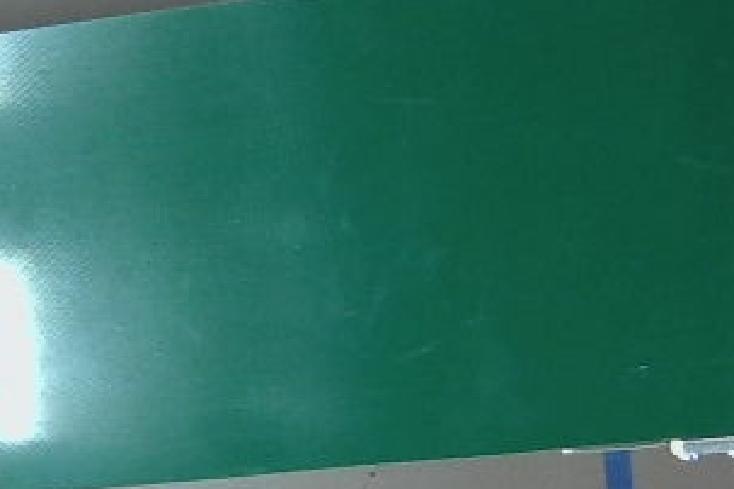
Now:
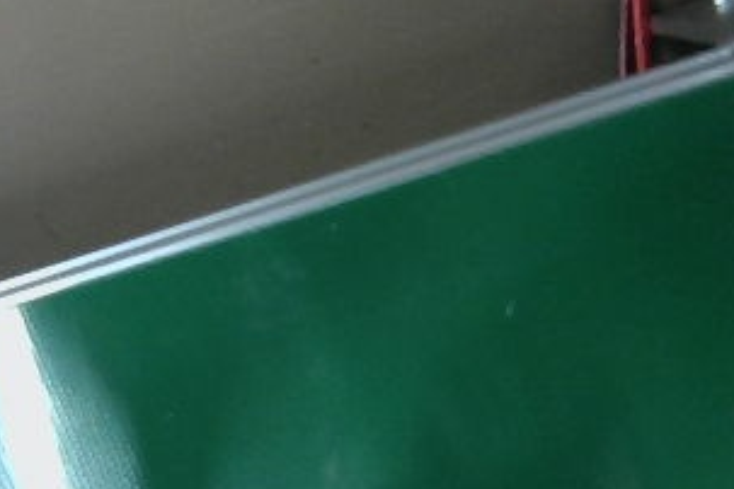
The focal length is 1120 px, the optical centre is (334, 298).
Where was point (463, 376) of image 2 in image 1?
[298, 92]
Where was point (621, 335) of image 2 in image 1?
[371, 86]
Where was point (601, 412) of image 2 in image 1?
[357, 121]
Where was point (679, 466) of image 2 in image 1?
[389, 154]
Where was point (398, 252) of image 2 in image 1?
[279, 29]
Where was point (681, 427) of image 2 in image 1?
[392, 135]
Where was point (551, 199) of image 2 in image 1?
[349, 17]
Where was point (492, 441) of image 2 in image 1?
[307, 126]
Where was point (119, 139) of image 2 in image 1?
out of view
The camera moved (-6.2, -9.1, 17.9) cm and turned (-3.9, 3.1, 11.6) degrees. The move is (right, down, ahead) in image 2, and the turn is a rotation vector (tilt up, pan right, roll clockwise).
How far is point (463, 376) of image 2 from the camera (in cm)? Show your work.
Match in image 1: (298, 92)
Lens distortion: small
Corrected for the turn = (298, 92) rotated by (3.9, -3.1, -11.6) degrees = (187, 29)
Parallax in y = 29 - 376 = -347 px
Pixels from centre = 29 - 298 = -269 px
Depth = (focal length * move down - pixels from centre * move ahead) / parallax = (1120 * (-9.1) - (-269) * 17.9) / (-347) = (-10192 - (-4815.1)) / (-347) = -5376.9 / (-347) = 15.5 cm
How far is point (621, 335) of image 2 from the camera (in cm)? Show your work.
Match in image 1: (371, 86)
Lens distortion: small
Corrected for the turn = (371, 86) rotated by (3.9, -3.1, -11.6) degrees = (259, 9)
Parallax in x = 259 - 621 = -362 px
Pixels from centre = 259 - 334 = -75 px
Depth = (focal length * move right - pixels from centre * move ahead) / parallax = (1120 * (-6.2) - (-75) * 17.9) / (-362) = (-6944 - (-1342.5)) / (-362) = -5601.5 / (-362) = 15.5 cm
